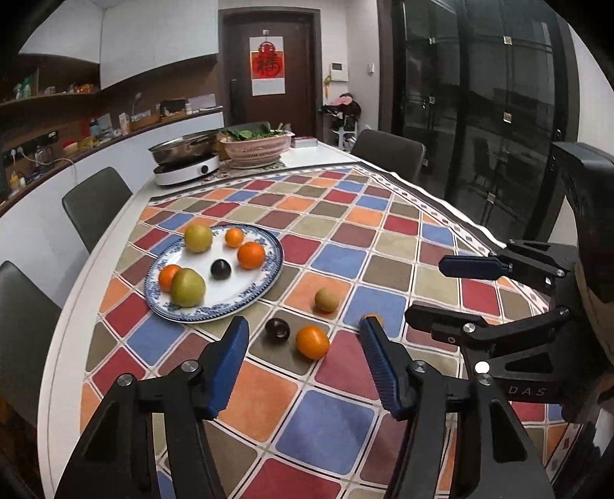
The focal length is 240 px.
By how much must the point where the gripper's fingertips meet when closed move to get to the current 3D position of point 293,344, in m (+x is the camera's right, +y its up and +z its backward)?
(-0.011, -0.051, -0.101)

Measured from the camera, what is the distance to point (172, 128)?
1397 mm

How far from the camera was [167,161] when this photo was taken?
629 mm

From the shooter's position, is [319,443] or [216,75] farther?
[216,75]

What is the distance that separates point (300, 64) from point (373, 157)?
185.4cm

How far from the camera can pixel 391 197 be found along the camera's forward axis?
0.52 m

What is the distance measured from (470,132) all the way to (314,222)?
131.7 centimetres

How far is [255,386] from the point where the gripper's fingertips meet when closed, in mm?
114

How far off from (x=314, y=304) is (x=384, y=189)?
0.42 m

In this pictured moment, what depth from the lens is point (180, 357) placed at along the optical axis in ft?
0.71

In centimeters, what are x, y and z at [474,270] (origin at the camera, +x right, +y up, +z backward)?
(12.9, -0.7, -14.5)

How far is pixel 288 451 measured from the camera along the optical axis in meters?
0.15

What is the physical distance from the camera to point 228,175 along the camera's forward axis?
70.8cm

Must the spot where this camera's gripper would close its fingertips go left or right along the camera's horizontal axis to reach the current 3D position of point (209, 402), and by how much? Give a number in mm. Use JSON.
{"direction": "left", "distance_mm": 32}

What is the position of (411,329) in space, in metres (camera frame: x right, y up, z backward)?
(0.119, -0.077, -0.238)

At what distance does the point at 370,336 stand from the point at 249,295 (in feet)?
0.63

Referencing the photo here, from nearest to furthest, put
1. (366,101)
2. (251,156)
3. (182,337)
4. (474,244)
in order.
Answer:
(182,337) < (474,244) < (251,156) < (366,101)

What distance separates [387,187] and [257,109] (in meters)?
1.98

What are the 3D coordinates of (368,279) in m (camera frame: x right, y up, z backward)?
(0.085, -0.024, -0.306)

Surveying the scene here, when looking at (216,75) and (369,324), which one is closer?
(369,324)

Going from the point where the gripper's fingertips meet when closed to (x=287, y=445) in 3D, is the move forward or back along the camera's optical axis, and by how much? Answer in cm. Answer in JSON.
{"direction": "forward", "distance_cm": 2.0}

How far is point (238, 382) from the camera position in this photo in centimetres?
19.8

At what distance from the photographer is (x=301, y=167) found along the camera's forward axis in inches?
28.15

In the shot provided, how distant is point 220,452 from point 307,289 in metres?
0.21

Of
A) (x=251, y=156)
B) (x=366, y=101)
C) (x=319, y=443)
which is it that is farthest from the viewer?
(x=366, y=101)

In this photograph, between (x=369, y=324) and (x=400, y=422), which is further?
(x=400, y=422)

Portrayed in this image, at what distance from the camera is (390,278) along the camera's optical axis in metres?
0.31
